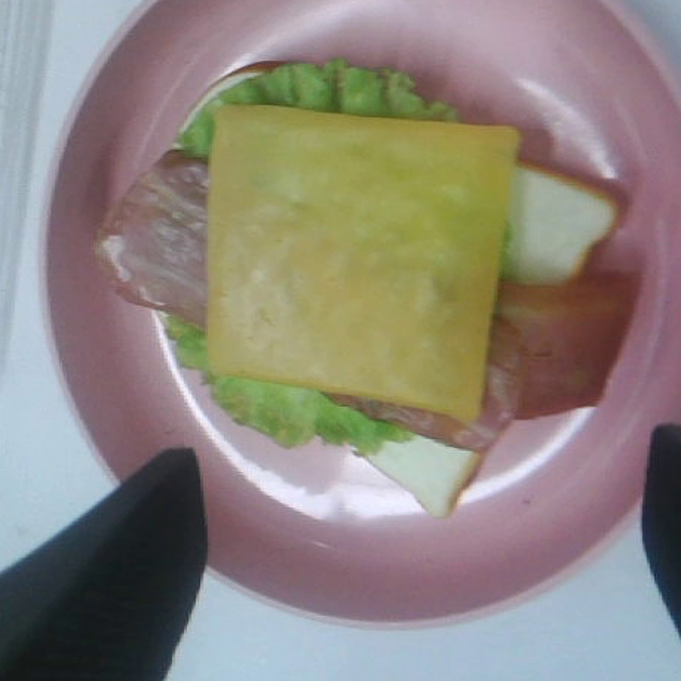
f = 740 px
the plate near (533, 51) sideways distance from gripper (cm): right: 4
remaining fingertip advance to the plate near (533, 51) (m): 0.12
